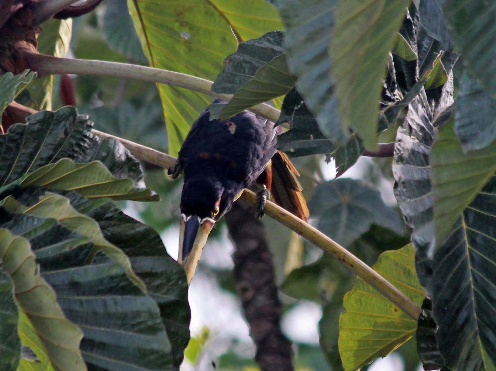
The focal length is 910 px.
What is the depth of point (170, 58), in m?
1.56
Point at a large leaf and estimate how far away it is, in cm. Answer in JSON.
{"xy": [86, 181], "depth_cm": 102.1}
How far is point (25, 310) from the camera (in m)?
0.93
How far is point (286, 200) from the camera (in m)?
1.72
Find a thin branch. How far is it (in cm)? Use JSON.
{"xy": [302, 231], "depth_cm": 115.3}
